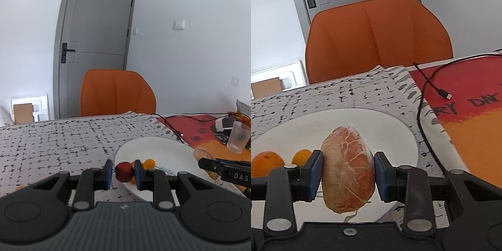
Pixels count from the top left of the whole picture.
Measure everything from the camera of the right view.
Which is the more faraway one, the plate at (375, 124) or the large peeled citrus segment at (348, 171)?
Answer: the plate
Which is the more faraway one, the surface at (325, 168) or the surface at (425, 79)?
Answer: the surface at (425, 79)
Which is the more faraway one, the surface at (258, 192) or the surface at (430, 128)?
Answer: the surface at (430, 128)
Which is the more faraway one, the surface at (439, 133) or the surface at (298, 179)?
Answer: the surface at (439, 133)
What's the as-the-crow-flies distance from the plate at (375, 124) to the large peeled citrus segment at (348, 171)?
Answer: 159 mm
What distance separates the surface at (388, 194) from the camera?
Answer: 98 mm
